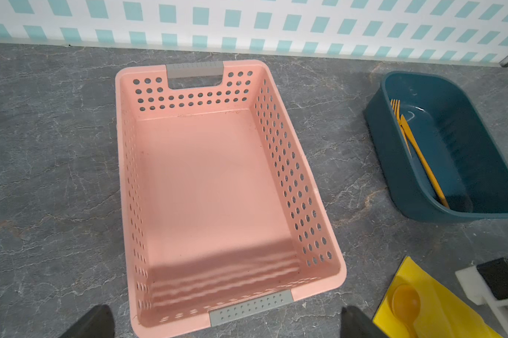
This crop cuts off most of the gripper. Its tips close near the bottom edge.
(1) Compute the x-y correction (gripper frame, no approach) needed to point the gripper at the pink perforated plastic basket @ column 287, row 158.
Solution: 8.7 centimetres to the right and 3.7 centimetres down.
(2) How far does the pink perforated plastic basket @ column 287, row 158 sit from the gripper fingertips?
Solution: 26.3 centimetres.
